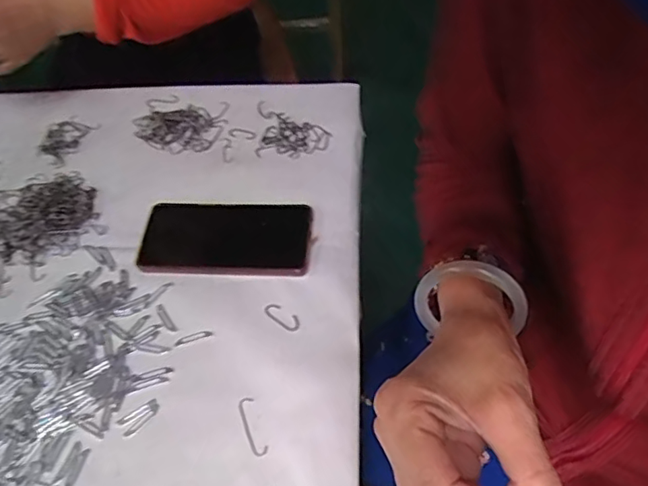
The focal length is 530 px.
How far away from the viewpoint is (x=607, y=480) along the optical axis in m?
0.376

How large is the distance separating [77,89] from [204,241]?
28.0cm

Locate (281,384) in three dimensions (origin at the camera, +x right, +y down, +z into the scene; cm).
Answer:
(-3.5, 11.8, 44.0)

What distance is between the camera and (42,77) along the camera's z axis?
0.590 metres

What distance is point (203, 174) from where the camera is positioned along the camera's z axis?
56.5 centimetres

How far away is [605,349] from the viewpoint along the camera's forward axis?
11.01 inches

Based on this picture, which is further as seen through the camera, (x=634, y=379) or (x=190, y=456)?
(x=190, y=456)

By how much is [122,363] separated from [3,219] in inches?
8.44

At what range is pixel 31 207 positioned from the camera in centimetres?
52.5

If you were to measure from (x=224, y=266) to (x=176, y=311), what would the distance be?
60 millimetres

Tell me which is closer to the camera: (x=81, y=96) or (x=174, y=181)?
(x=174, y=181)

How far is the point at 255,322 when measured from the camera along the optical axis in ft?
1.549

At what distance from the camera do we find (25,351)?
0.465 metres

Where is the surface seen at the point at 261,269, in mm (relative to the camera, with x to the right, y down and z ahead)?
(-59, 25, 495)

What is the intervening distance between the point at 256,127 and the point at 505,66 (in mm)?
376

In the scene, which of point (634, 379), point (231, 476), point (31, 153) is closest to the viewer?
point (634, 379)

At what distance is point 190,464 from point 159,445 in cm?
3.0

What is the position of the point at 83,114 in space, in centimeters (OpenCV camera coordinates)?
(-28.1, -15.0, 61.5)

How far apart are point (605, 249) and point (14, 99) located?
64.2 centimetres

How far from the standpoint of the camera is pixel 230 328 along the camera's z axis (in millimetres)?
469

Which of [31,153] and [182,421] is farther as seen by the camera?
[31,153]

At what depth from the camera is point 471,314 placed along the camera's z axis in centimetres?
26.7

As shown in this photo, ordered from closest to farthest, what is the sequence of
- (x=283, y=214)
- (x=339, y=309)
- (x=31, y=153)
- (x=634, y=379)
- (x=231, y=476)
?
1. (x=634, y=379)
2. (x=231, y=476)
3. (x=339, y=309)
4. (x=283, y=214)
5. (x=31, y=153)
